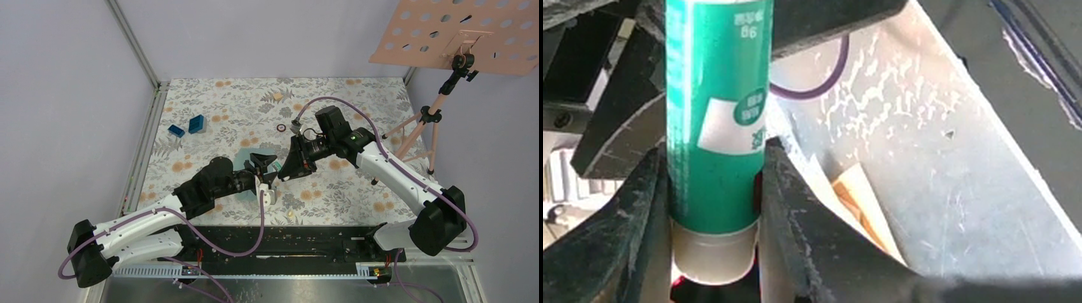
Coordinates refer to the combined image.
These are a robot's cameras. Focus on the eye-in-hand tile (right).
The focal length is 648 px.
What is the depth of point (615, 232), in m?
0.090
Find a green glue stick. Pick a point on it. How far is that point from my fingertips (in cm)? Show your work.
Where the fingertips would meet: at (717, 151), depth ~ 14.9 cm
Green glue stick: at (720, 80), depth ~ 11.3 cm
Ahead = object depth - fingertip depth = 11.3 - 14.9 = -3.6 cm
Right of the fingertips ~ 0.1 cm
Down from the fingertips ~ -1.7 cm
Distance = sqrt(ahead**2 + right**2 + down**2) = sqrt((-3.6)**2 + 0.1**2 + (-1.7)**2) = 4.0 cm
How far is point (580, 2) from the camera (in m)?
0.111
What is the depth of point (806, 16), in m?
0.143
